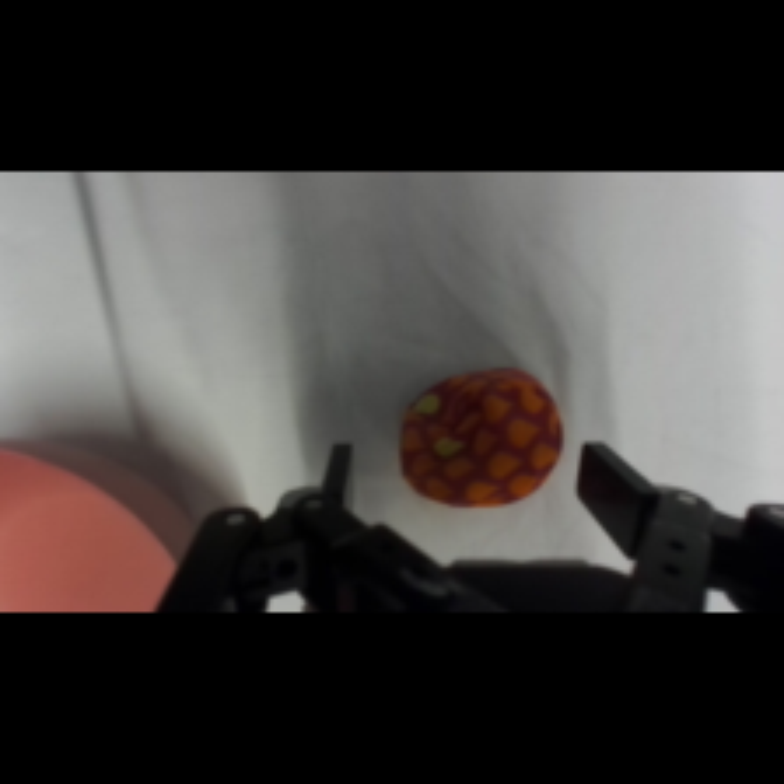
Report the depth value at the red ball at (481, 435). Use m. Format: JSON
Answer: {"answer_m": 0.162}
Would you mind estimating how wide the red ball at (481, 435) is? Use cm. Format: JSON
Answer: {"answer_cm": 6.4}
